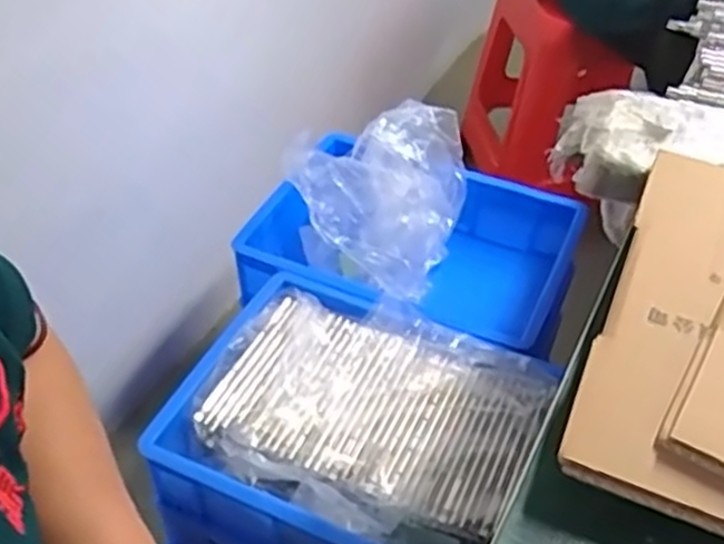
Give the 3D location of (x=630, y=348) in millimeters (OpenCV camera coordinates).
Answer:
(154, 44, 462)

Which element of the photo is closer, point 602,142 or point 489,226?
point 602,142

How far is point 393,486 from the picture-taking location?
0.80 meters

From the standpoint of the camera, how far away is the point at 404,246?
3.534 feet

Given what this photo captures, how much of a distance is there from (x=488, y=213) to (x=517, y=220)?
0.151 ft

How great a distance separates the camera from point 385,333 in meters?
0.97

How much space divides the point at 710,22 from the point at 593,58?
0.77 meters

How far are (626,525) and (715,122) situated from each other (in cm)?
37.1

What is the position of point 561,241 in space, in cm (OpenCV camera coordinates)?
(30.3, -4.6, 122.5)

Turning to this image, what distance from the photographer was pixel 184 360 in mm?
1525

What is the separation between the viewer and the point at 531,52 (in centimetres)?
160.2

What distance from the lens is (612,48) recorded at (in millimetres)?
1411

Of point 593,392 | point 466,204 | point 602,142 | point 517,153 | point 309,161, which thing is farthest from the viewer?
point 517,153

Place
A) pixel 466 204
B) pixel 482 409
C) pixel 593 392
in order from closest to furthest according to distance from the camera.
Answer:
pixel 593 392 < pixel 482 409 < pixel 466 204

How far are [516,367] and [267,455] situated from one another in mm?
296

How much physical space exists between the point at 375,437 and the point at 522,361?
19.1 centimetres

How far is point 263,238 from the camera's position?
45.83 inches

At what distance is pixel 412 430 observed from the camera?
34.44 inches

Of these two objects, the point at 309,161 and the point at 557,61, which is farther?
the point at 557,61

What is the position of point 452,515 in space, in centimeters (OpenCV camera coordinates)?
(9.0, 24.1, 79.8)

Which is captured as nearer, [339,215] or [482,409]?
[482,409]

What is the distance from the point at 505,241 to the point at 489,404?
45.0cm

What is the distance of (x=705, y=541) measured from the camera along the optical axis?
399mm
